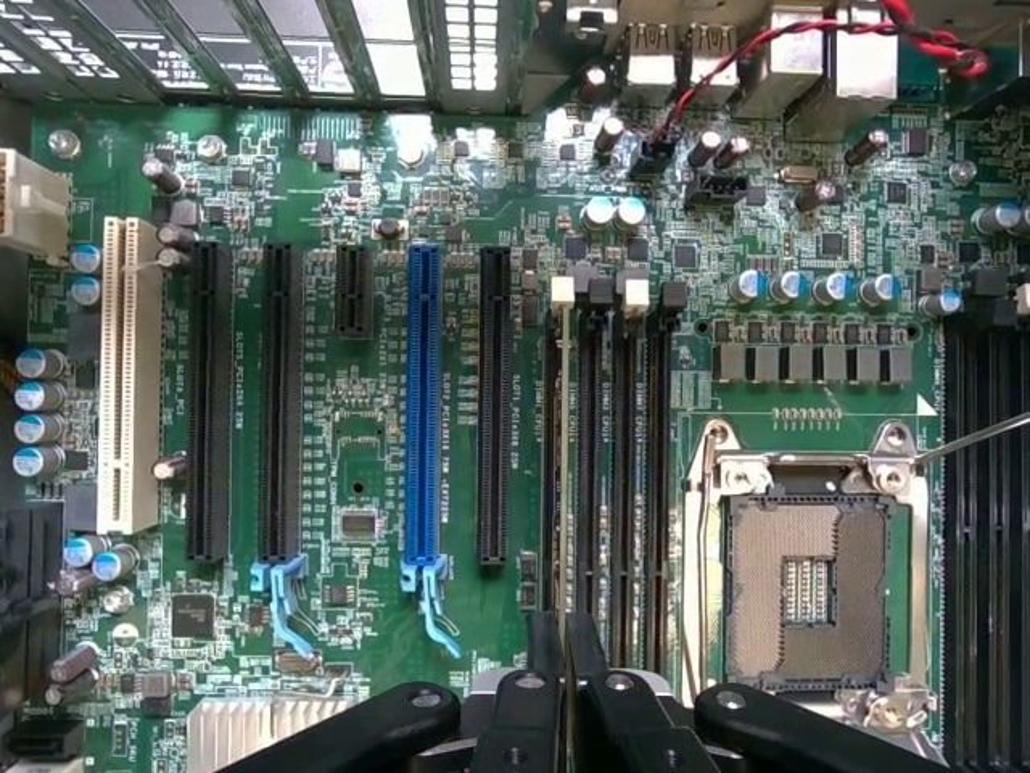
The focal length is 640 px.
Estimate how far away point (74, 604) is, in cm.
18.3
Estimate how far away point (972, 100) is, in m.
0.189
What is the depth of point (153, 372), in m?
0.180
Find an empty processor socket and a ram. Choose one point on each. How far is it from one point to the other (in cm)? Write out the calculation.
Empty processor socket: at (808, 580), depth ~ 19.2 cm
Ram: at (557, 483), depth ~ 18.9 cm
Offset across the image ~ 8.3 cm
Depth offset = 19.2 - 18.9 = 0.3 cm
Total distance = sqrt(offset across the image**2 + depth offset**2) = sqrt(8.3**2 + 0.3**2) = 8.3 cm
